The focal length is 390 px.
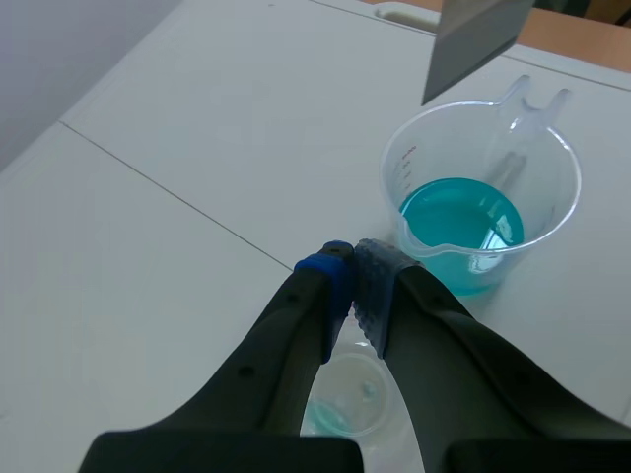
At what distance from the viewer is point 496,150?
0.242 metres

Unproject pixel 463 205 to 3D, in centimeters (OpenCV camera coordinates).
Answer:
(9.4, -2.5, 25.0)

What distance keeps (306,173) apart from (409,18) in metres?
0.200

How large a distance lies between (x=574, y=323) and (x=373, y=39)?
300 mm

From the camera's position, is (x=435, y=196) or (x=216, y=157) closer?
(x=435, y=196)

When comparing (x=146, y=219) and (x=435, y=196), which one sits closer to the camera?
(x=435, y=196)

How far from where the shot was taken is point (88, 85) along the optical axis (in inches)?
21.26

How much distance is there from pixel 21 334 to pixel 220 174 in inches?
8.05

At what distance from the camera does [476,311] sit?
0.247 m

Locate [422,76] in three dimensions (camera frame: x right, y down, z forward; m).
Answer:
(0.091, -0.148, 0.339)

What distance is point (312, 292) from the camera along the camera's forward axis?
9.6 cm

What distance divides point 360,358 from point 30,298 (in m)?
0.279

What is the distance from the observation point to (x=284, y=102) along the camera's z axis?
0.358 meters

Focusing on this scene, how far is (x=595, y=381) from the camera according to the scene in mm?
217

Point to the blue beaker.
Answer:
(478, 197)

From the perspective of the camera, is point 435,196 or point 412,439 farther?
point 435,196

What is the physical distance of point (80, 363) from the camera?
286 mm

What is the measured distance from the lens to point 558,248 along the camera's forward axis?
0.830 ft

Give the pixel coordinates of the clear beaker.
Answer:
[345,404]
